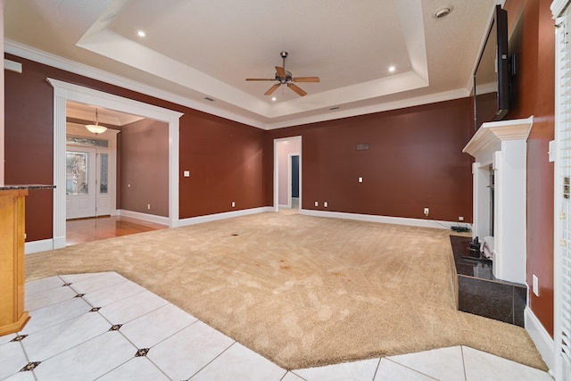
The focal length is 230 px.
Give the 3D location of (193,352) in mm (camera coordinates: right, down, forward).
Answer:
(-558, 976, 1397)

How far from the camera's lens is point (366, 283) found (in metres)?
2.32

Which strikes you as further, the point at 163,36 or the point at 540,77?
the point at 163,36

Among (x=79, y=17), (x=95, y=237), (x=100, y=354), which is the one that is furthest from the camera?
(x=95, y=237)

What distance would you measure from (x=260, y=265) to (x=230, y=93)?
419 centimetres

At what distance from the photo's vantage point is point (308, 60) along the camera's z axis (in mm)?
4148

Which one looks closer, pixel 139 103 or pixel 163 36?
pixel 163 36

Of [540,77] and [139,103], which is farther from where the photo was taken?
[139,103]

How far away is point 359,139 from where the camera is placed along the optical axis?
5891 millimetres

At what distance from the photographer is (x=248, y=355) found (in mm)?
1368

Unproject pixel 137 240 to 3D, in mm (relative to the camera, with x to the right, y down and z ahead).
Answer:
(-2500, 846, 3914)

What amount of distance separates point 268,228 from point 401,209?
122 inches

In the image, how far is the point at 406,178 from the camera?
530cm

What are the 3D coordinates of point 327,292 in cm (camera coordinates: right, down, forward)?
(39, 94, 214)

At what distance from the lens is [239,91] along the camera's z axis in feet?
18.2

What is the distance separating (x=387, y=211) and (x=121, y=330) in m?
5.32

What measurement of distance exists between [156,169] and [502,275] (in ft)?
21.5

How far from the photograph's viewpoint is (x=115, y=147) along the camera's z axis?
272 inches

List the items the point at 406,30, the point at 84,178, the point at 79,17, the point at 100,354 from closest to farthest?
the point at 100,354
the point at 79,17
the point at 406,30
the point at 84,178

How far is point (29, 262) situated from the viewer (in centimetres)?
286

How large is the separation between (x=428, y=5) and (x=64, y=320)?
4.33m

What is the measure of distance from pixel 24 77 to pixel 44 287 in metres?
2.98

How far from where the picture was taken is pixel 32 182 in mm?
3305
